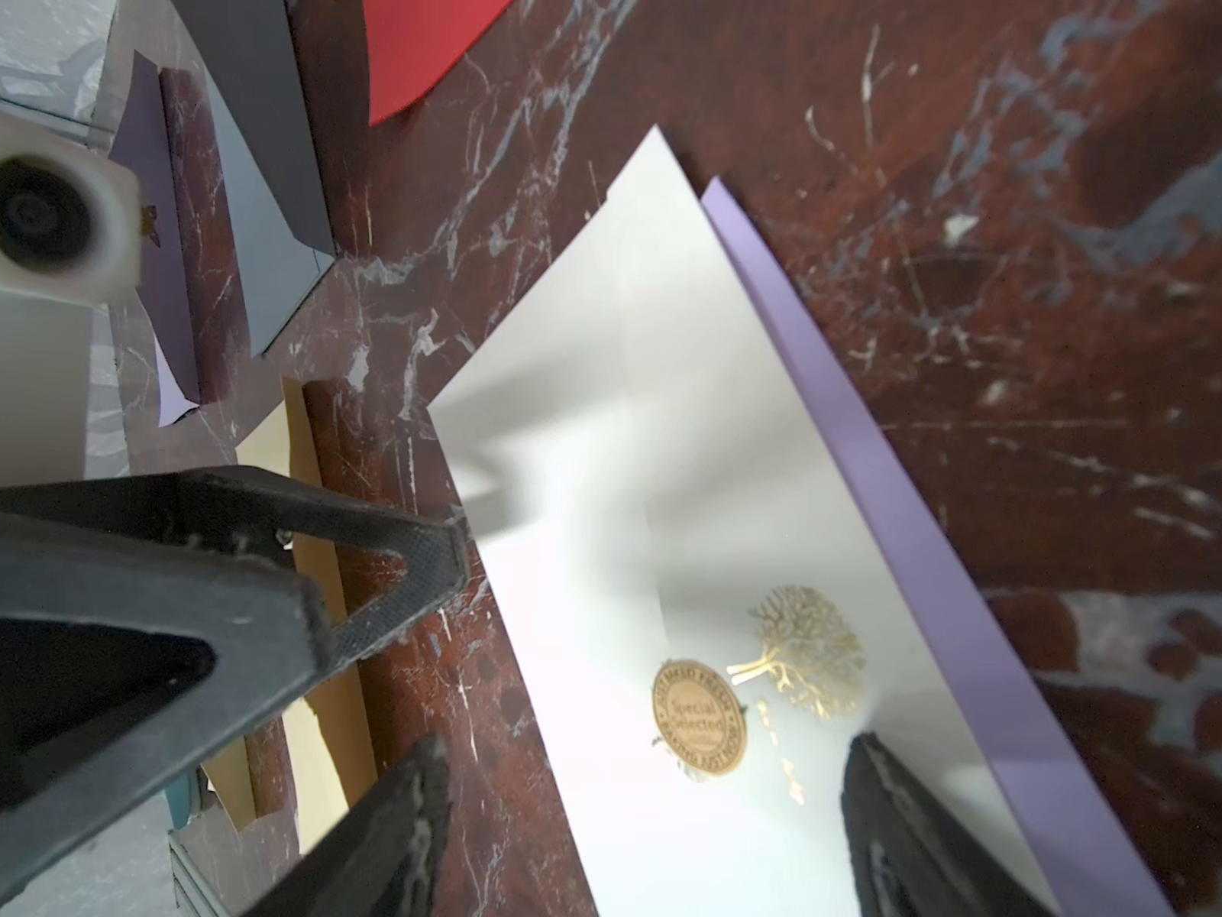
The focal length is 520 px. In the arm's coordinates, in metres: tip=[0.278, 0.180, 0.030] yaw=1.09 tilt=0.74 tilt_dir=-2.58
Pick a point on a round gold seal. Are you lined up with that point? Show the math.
Round gold seal: at (697, 708)
Where the gripper would land if lowered straight down: (718, 694)
Error right in the image ≈ -0.005 m
Error up in the image ≈ -0.005 m
Image right, in the arm's axes = (cos(yaw), sin(yaw)) = (cos(1.09), sin(1.09)) = (0.462, 0.887)
Image up, in the arm's axes = (-sin(yaw), cos(yaw)) = (-0.887, 0.462)
Move = error right × image right + error up × image up = -0.005 × (0.462, 0.887) + (-0.005) × (-0.887, 0.462) = (0.002, -0.007) m
Target = tip + move = (0.278, 0.180) + (0.002, -0.007) = (0.280, 0.173) m
Distance to move = √(0.002² + (-0.007)²) = 0.007 m
Lined up (within 0.02 m)? 0.007 < 0.02, so yes
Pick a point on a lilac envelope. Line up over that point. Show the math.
Lilac envelope: at (1084, 851)
Where the gripper would land if lowered straight down: (718, 694)
Error right in the image ≈ 0.064 m
Error up in the image ≈ -0.001 m
Image right, in the arm's axes = (cos(yaw), sin(yaw)) = (cos(1.09), sin(1.09)) = (0.462, 0.887)
Image up, in the arm's axes = (-sin(yaw), cos(yaw)) = (-0.887, 0.462)
Move = error right × image right + error up × image up = 0.064 × (0.462, 0.887) + (-0.001) × (-0.887, 0.462) = (0.030, 0.056) m
Target = tip + move = (0.278, 0.180) + (0.030, 0.056) = (0.308, 0.236) m
Distance to move = √(0.030² + 0.056²) = 0.064 m
Lined up before moving (within 0.02 m)? 0.064 ≥ 0.02, so no
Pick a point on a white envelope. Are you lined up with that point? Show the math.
White envelope: at (652, 488)
Where the gripper would land if lowered straight down: (718, 694)
Error right in the image ≈ -0.019 m
Error up in the image ≈ 0.042 m
Image right, in the arm's axes = (cos(yaw), sin(yaw)) = (cos(1.09), sin(1.09)) = (0.462, 0.887)
Image up, in the arm's axes = (-sin(yaw), cos(yaw)) = (-0.887, 0.462)
Move = error right × image right + error up × image up = -0.019 × (0.462, 0.887) + 0.042 × (-0.887, 0.462) = (-0.046, 0.003) m
Target = tip + move = (0.278, 0.180) + (-0.046, 0.003) = (0.232, 0.183) m
Distance to move = √((-0.046)² + 0.003²) = 0.046 m
Lined up (within 0.02 m)? 0.046 ≥ 0.02, so no
